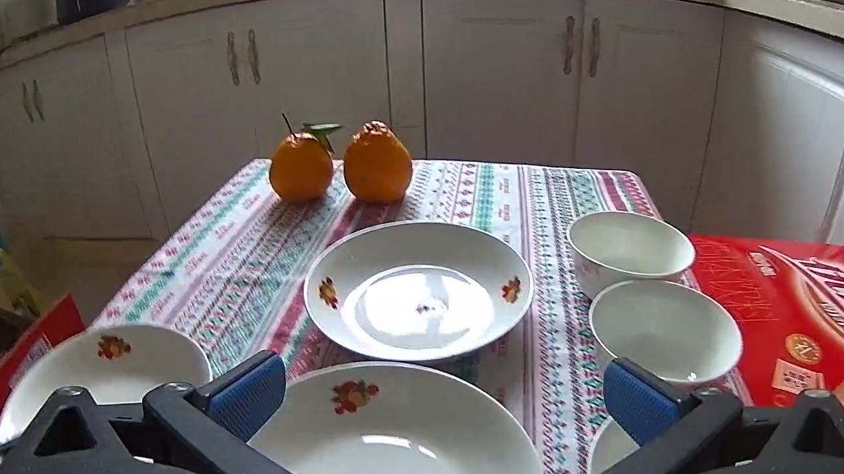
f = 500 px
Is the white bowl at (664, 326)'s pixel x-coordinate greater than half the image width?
yes
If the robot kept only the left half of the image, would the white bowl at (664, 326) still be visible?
no
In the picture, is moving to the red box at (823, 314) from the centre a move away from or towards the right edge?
towards
